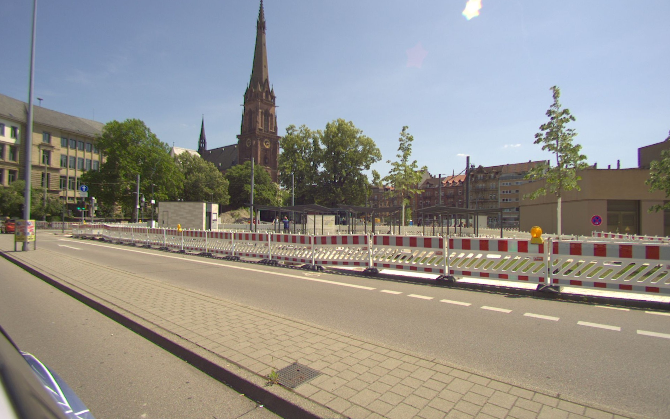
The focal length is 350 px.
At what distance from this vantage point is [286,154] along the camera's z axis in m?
72.9

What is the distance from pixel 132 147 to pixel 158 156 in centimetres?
524

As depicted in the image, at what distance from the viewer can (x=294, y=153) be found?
68.8 metres

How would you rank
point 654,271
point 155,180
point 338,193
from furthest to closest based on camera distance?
1. point 155,180
2. point 338,193
3. point 654,271

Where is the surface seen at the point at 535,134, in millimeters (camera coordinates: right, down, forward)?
(6746, -2350, 11400)

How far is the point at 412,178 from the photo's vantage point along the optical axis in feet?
54.6

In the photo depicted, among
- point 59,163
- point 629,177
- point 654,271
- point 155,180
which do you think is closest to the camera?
point 654,271

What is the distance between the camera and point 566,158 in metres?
10.9

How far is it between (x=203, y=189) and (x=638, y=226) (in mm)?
72495

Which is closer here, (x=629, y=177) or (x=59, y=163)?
(x=629, y=177)

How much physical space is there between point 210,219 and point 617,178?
27.3 m

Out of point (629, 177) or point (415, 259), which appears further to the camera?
point (629, 177)

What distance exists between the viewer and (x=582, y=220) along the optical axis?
20243mm

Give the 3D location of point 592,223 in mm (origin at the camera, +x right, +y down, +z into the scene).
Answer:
(14640, 816, 19427)

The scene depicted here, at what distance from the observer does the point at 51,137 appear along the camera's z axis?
71010mm

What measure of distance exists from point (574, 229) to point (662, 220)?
4.08 m

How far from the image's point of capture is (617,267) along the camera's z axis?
46.5 feet

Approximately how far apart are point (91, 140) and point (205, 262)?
8554cm

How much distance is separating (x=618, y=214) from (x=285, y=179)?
168 feet

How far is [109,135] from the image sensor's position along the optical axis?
227 feet

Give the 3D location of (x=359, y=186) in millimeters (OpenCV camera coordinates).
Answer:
(5578, -3948, 65183)

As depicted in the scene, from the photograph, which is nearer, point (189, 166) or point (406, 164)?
point (406, 164)

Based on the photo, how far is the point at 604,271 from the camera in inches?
501
